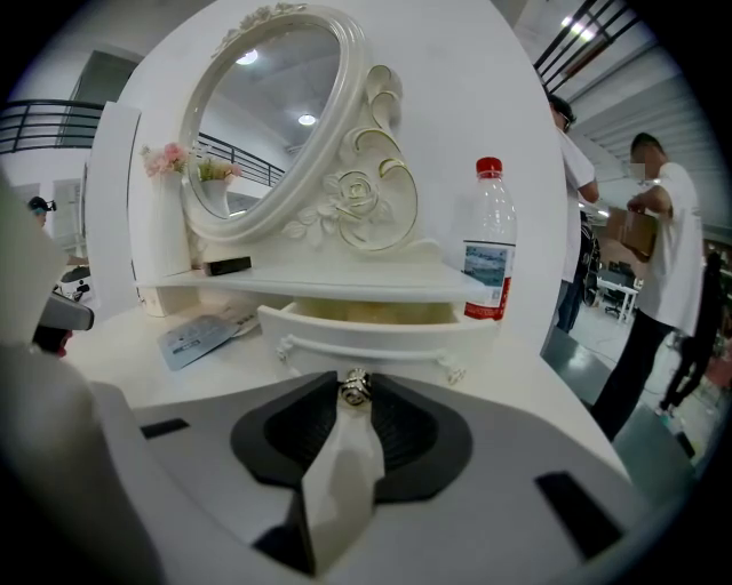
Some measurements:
Input: what is distance of the red cap at [490, 168] to the camera
Measure in cm.
Output: 14.4
Input: what is distance of the white curved-front drawer at [367, 329] to the camera
Measure in cm.
Output: 10.9
Input: what is distance of pixel [368, 170] to the camera
Measure in cm.
Output: 20.8
Input: what is distance of pixel [216, 309] to the camera
Measure in cm.
Output: 30.1
Input: what is distance of pixel [503, 359] to the camera
Measure in cm.
Output: 15.8
Input: what is distance of pixel [402, 435] to the camera
Measure in cm.
Output: 7.1
Input: Where along the depth axis is pixel [247, 350], counting from the camera? Measure in cm.
Output: 18.8
Input: Find the depth of pixel [472, 257]. Measure in cm.
Output: 17.1
